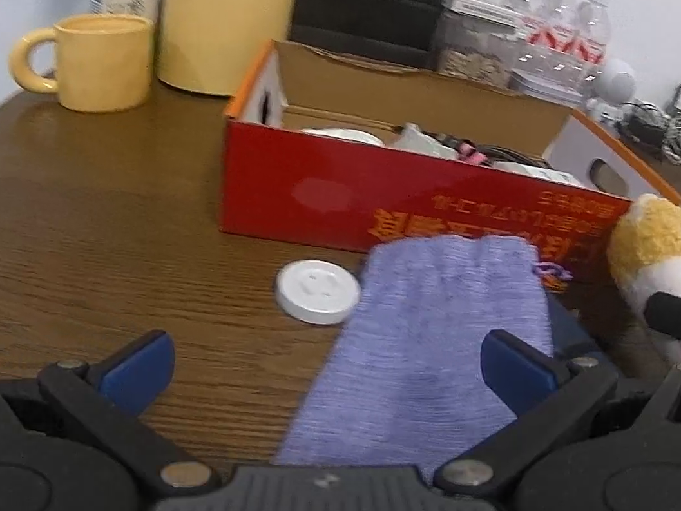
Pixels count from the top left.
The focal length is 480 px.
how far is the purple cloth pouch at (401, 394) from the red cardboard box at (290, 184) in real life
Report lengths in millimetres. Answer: Approximately 130mm
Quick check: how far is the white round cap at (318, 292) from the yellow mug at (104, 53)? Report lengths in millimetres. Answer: Approximately 296mm
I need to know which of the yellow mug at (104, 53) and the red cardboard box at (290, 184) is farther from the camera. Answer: The yellow mug
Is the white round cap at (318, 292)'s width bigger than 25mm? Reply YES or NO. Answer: YES
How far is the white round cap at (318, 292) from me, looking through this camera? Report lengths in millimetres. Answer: Approximately 237mm
